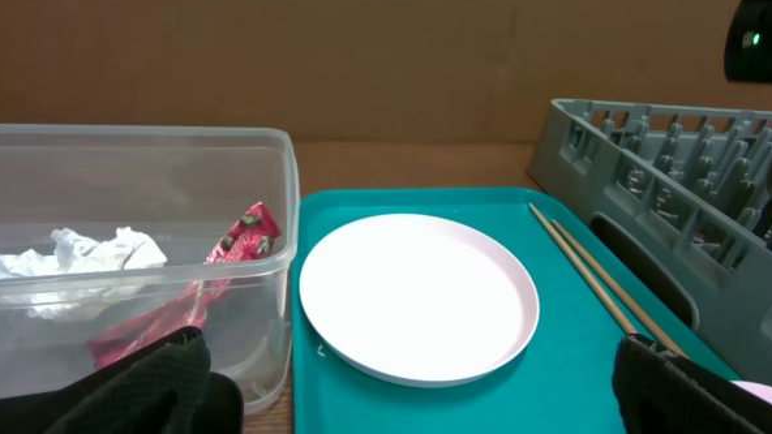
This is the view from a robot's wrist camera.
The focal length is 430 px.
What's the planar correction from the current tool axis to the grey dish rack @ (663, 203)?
Right 23.0 cm and down 10.1 cm
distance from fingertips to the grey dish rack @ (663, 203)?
About 37.3 cm
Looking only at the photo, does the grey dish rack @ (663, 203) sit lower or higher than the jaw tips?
Higher
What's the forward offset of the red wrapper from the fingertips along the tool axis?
About 17.7 cm
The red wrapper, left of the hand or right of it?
Left
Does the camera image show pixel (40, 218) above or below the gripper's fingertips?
Above
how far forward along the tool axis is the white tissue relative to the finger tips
About 17.1 cm
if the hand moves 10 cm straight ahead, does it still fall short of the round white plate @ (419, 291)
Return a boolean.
True
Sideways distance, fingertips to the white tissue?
Left 22.5 cm
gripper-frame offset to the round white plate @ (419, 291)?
Right 0.5 cm, down 14.7 cm and forward 20.8 cm
